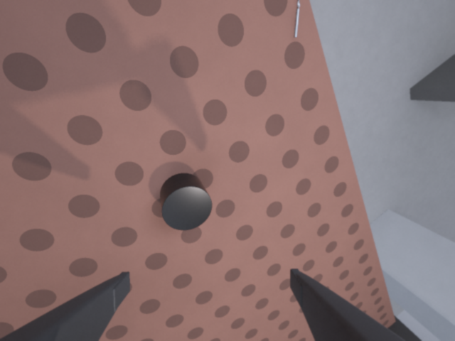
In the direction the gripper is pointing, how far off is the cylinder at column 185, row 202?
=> 7.2 cm.
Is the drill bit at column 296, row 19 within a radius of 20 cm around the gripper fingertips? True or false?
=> False.
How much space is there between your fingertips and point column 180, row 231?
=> 13.5 cm.
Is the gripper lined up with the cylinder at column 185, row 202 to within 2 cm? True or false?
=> False.
